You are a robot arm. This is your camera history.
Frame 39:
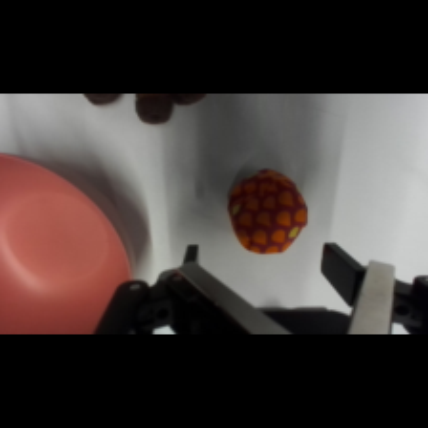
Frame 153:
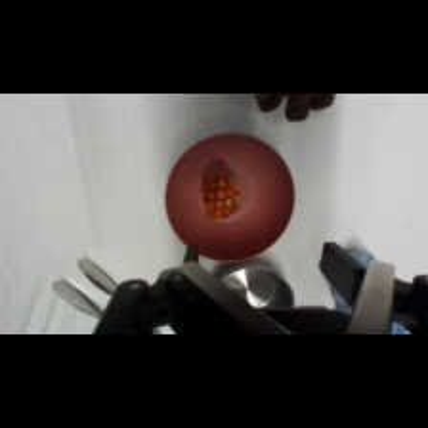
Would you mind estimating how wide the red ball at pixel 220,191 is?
5.9 centimeters
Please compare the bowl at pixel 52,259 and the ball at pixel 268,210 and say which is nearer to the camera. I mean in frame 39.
The ball
